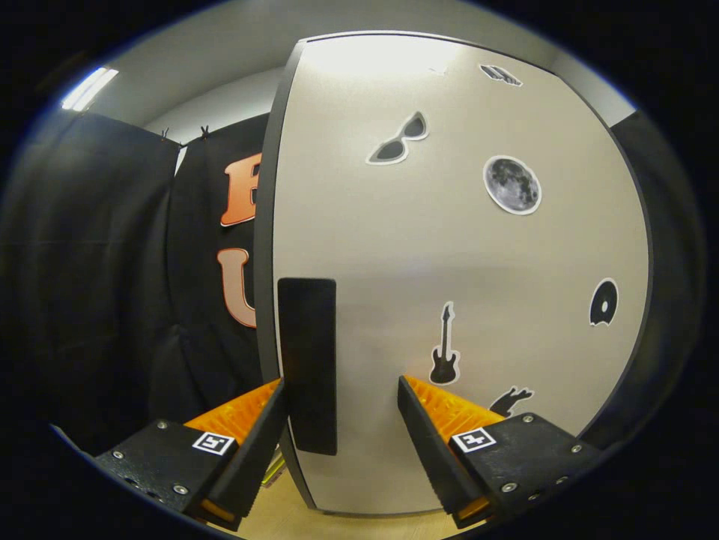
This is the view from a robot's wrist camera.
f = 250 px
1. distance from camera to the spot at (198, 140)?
Somewhere near 78.5cm.
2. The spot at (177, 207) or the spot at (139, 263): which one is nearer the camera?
Should be the spot at (139, 263).
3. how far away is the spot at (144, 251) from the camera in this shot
The spot at (144, 251) sits about 68.7cm away.
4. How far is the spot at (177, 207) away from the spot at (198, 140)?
About 38.5cm apart.
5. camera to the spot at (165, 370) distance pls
68.4cm or so.
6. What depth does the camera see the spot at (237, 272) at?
81.0cm.
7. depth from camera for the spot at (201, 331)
Close to 78.2cm.
